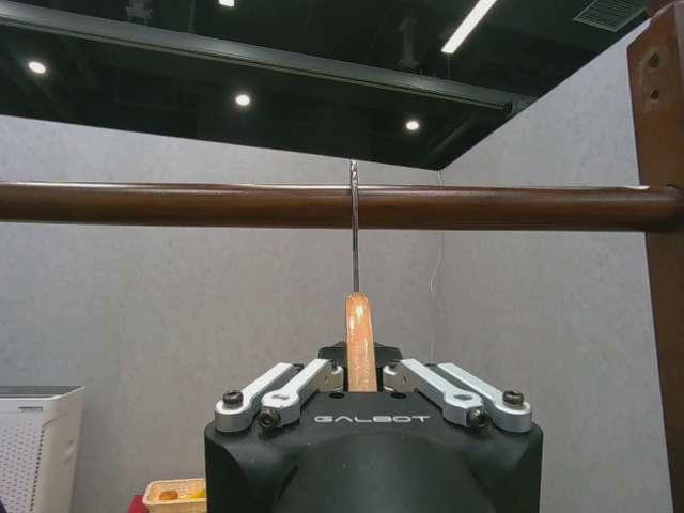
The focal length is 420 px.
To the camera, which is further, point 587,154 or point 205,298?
point 205,298

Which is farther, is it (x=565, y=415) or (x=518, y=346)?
(x=518, y=346)

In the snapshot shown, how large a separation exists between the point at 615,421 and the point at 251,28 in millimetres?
3032

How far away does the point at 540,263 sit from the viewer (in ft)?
2.760

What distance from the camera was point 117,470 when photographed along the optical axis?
2.893 feet

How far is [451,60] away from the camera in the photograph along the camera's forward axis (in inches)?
124.68

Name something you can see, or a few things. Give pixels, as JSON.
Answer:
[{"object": "light wooden hanger", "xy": [360, 342]}]

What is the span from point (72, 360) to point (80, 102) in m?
2.871

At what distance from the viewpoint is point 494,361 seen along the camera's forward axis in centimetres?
94.5

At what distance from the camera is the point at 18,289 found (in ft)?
2.889

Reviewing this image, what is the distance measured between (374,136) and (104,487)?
328.6 cm

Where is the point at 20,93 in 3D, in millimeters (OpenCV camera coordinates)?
(-2150, -1127, 2824)

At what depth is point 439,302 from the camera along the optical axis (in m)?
1.172

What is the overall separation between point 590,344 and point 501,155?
508mm

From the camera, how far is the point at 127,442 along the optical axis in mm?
893

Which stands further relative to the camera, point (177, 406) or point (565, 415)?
point (177, 406)

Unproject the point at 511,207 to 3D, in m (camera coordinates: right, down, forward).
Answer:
(0.109, -0.032, 0.259)

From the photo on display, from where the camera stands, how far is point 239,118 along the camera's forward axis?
3.292 metres
